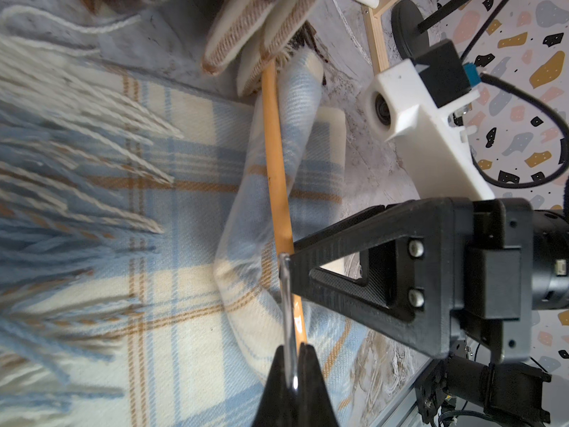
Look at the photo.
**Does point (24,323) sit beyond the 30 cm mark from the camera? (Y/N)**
N.

